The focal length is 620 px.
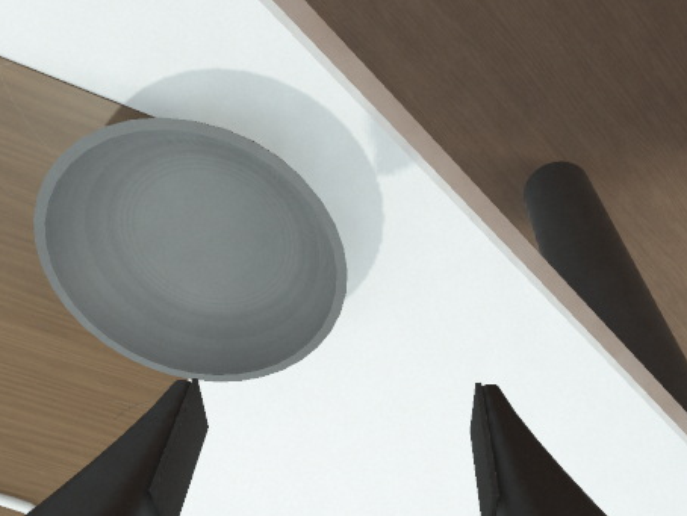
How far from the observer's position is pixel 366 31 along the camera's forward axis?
745 millimetres

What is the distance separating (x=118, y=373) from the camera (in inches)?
9.11

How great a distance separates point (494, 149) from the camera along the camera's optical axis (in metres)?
0.805

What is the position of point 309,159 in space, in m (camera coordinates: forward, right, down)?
(0.179, -0.009, -0.028)

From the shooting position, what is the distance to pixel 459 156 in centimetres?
81.6

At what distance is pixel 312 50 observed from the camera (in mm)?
164

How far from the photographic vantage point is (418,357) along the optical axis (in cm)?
21.5

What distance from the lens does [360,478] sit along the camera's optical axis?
9.96 inches

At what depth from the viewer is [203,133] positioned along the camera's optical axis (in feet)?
0.508

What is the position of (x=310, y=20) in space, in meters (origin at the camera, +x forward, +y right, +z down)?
(0.175, -0.009, -0.066)

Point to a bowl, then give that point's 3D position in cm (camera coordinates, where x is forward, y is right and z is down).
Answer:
(189,250), at (19.4, -4.7, -0.2)
